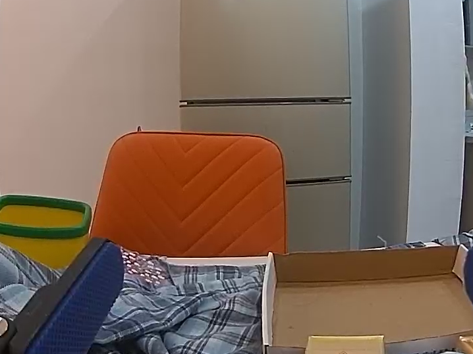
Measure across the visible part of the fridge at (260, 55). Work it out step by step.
Physical span ≈ 50.7 cm
Edges: (180, 55), (348, 55)
Apparent span = 348 − 180 = 168 px
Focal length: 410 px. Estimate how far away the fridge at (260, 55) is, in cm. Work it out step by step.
Distance from the camera = focal length × physical span ÷ apparent span = 410 × 50.7 ÷ 168 = 123.7 cm
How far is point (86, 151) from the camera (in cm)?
155.2
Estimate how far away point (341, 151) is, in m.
1.242
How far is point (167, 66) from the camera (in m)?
1.605
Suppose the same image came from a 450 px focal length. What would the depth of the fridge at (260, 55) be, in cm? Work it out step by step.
Distance from the camera = focal length × physical span ÷ apparent span = 450 × 50.7 ÷ 168 = 135.8 cm
